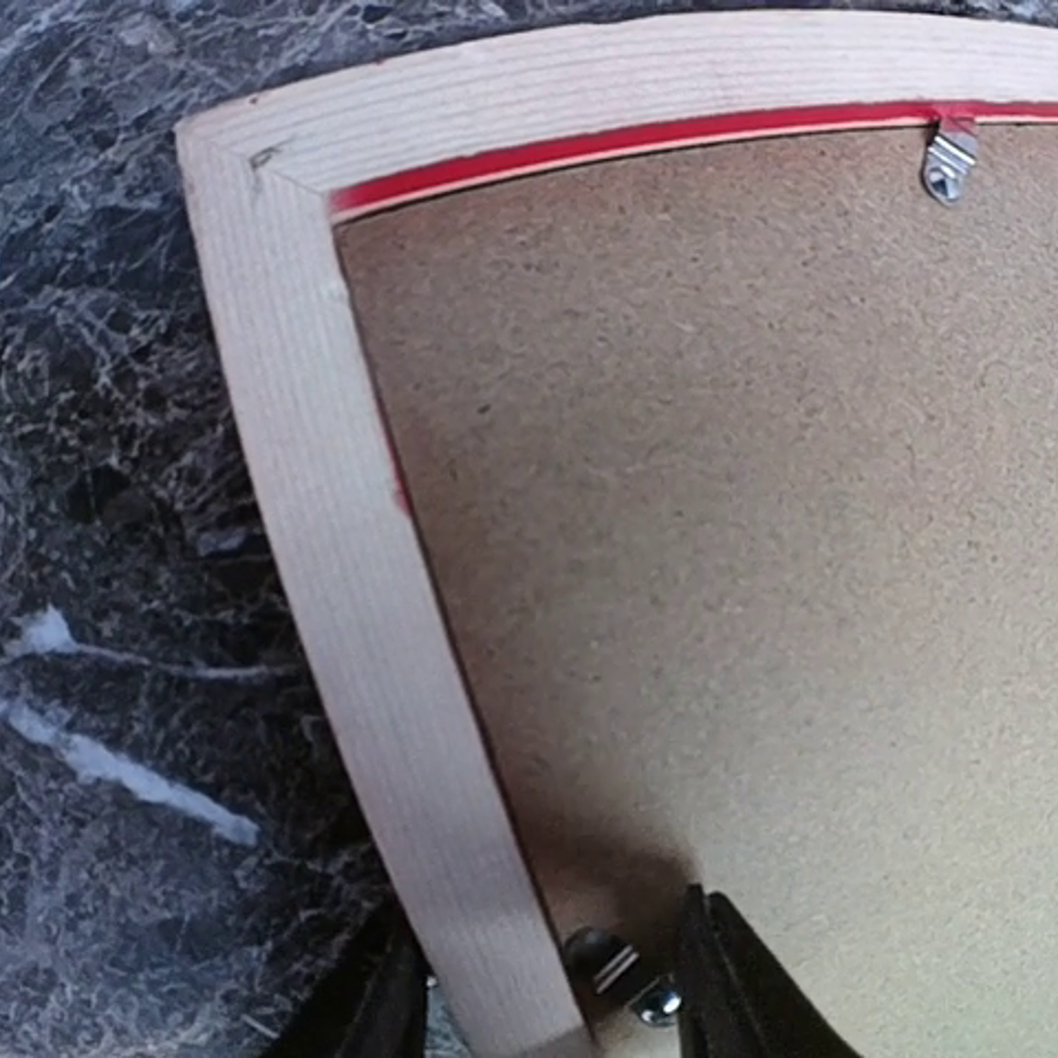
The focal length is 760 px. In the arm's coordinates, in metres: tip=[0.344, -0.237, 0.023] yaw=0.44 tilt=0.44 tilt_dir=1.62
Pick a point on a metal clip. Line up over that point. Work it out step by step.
Metal clip: pixel (609, 964)
Going straight down, the gripper lands at: (552, 932)
Offset right in the image ≈ 0.008 m
Offset up in the image ≈ -0.007 m
Image right, in the arm's axes = (cos(yaw), sin(yaw)) = (cos(0.44), sin(0.44)) = (0.905, 0.426)
Image up, in the arm's axes = (-sin(yaw), cos(yaw)) = (-0.426, 0.905)
Move = offset right * image right + offset up * image up = 0.008 * (0.905, 0.426) + (-0.007) * (-0.426, 0.905) = (0.010, -0.003) m
Target = tip + move = (0.344, -0.237) + (0.010, -0.003) = (0.354, -0.240) m
Length of the move = sqrt(0.010^2 + (-0.003)^2) = 0.010 m
Lined up to begin with (within 0.02 m)? 0.010 < 0.02, so yes
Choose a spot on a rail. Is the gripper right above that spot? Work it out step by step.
Rail: pixel (325, 439)
Going straight down, the gripper lands at: (552, 932)
Offset right in the image ≈ -0.026 m
Offset up in the image ≈ 0.065 m
Image right, in the arm's axes = (cos(yaw), sin(yaw)) = (cos(0.44), sin(0.44)) = (0.905, 0.426)
Image up, in the arm's axes = (-sin(yaw), cos(yaw)) = (-0.426, 0.905)
Move = offset right * image right + offset up * image up = -0.026 * (0.905, 0.426) + 0.065 * (-0.426, 0.905) = (-0.051, 0.048) m
Target = tip + move = (0.344, -0.237) + (-0.051, 0.048) = (0.293, -0.189) m
Length of the move = sqrt((-0.051)^2 + 0.048^2) = 0.070 m
Lined up (within 0.02 m)? 0.070 >= 0.02, so no
